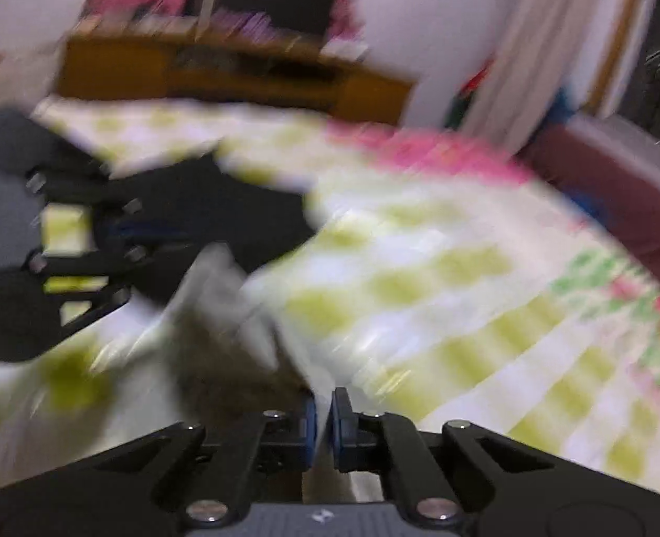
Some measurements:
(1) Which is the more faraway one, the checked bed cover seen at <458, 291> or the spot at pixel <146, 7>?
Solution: The spot at pixel <146, 7>.
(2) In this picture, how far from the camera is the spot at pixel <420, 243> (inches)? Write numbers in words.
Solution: Twenty inches.
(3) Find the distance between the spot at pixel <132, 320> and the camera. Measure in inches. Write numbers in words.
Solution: Eleven inches.
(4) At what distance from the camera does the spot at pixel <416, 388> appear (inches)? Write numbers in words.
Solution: Twelve inches.
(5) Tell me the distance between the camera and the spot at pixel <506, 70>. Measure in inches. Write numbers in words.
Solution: Seventy-eight inches.
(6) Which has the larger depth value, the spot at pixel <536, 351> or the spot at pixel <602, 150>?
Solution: The spot at pixel <602, 150>.
